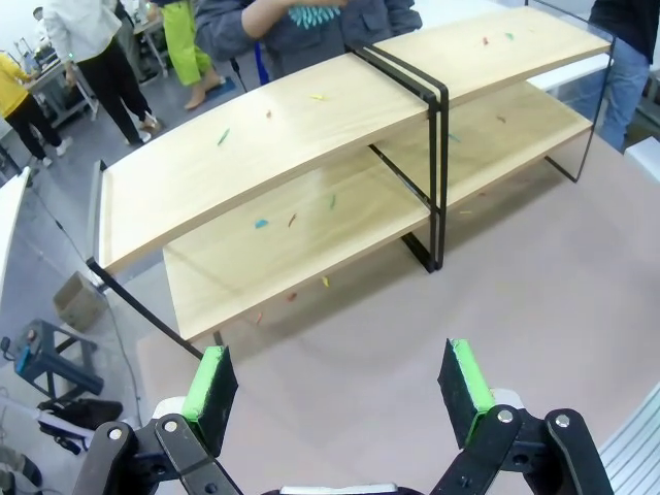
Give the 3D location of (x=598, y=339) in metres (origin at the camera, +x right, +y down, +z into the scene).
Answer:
(0.452, 0.146, 0.504)

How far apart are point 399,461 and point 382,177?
43.6cm

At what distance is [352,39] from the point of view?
79.0 cm

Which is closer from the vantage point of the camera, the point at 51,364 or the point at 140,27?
the point at 51,364

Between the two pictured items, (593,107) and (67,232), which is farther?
(67,232)

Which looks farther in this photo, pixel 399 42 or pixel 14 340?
pixel 14 340

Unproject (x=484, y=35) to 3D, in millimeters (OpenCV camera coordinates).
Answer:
(232, -327, 464)

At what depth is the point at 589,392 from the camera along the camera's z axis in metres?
0.46

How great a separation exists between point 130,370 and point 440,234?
5.482 ft

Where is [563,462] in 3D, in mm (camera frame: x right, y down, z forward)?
(58, 52, 70)

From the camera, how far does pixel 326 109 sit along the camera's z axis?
16.27 inches

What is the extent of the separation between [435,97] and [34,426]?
2345mm

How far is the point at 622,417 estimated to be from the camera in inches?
16.58

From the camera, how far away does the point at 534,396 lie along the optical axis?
48.6cm

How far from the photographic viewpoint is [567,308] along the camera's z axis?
54.9 cm

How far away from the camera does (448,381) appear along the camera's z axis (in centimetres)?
12.5

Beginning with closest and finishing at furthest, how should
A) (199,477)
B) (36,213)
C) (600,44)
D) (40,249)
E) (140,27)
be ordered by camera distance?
(199,477) < (600,44) < (40,249) < (36,213) < (140,27)

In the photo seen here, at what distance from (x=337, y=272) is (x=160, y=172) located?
1.230ft

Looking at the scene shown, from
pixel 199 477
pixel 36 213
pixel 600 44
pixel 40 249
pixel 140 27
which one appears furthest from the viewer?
pixel 140 27

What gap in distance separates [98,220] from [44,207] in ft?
11.03

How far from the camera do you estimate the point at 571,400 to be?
0.47 m

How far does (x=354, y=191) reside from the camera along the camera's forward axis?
579mm

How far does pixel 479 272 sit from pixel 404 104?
1.177ft
